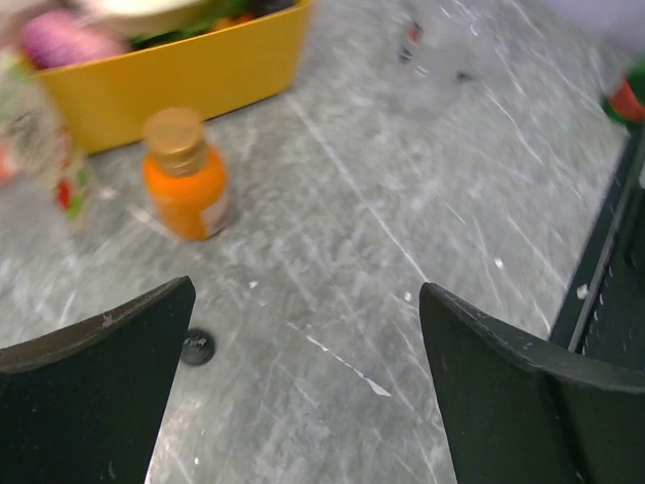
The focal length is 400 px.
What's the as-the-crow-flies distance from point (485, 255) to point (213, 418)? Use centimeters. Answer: 29.4 cm
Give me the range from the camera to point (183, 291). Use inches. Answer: I'd say 5.5 in.
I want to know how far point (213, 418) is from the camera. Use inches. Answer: Around 12.2 in.
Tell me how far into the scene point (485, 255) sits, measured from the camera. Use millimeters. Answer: Close to 405 mm.
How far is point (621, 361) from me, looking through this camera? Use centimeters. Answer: I'd say 38.2 cm.
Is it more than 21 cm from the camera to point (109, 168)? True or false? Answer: true
